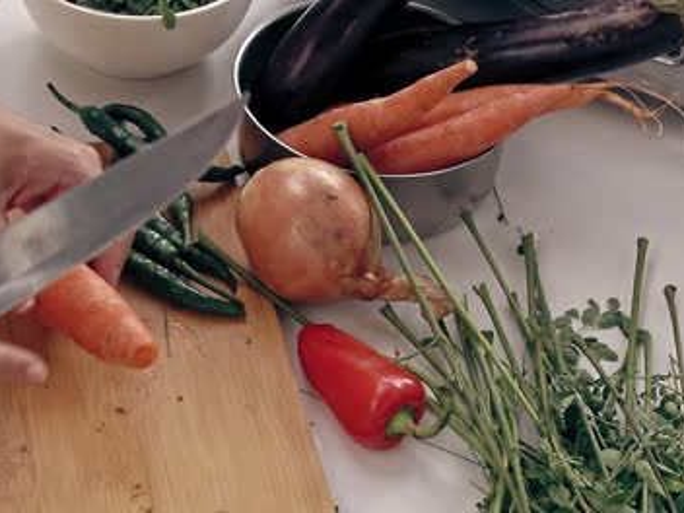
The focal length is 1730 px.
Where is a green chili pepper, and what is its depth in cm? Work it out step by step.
Position in the image: (175, 288)
Edge pixels: (125, 263), (241, 315)
Span in the image = √((241 - 125)² + (315 - 263)²) = 127 px
Actual span ≈ 7.0 cm
Distance = focal length × actual span / span in the image = 1730 × 7.0 / 127 = 95.4 cm
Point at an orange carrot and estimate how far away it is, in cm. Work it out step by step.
Position in the image: (488, 127)
Edge pixels: (372, 162), (616, 86)
Span in the image = √((616 - 372)² + (162 - 86)²) = 256 px
Actual span ≈ 14.6 cm
Distance = focal length × actual span / span in the image = 1730 × 14.6 / 256 = 98.7 cm
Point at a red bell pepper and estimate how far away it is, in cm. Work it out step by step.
Position in the image: (362, 387)
Edge pixels: (300, 333), (428, 436)
Span in the image = √((428 - 300)² + (436 - 333)²) = 164 px
Actual span ≈ 8.6 cm
Distance = focal length × actual span / span in the image = 1730 × 8.6 / 164 = 90.7 cm
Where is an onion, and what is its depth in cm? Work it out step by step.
Position in the image: (319, 238)
Edge pixels: (245, 185), (438, 317)
Span in the image = √((438 - 245)² + (317 - 185)²) = 234 px
Actual span ≈ 12.6 cm
Distance = focal length × actual span / span in the image = 1730 × 12.6 / 234 = 93.2 cm
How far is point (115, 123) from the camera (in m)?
1.007
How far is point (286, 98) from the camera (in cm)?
101.0
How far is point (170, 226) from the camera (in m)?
0.973
